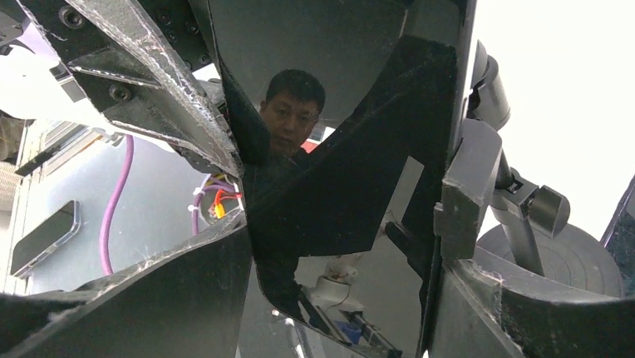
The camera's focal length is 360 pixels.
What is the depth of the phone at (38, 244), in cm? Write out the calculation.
Physical size: about 15.5 cm
Endpoints: (11, 269), (78, 210)
Size in pixels = sqrt((78 - 11)^2 + (269 - 210)^2) = 89 px
Depth = focal length * physical size / size in pixels = 360 * 15.5 / 89 = 62.7 cm
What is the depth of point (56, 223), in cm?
60.8
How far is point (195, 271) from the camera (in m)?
0.086
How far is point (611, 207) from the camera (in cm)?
29.6
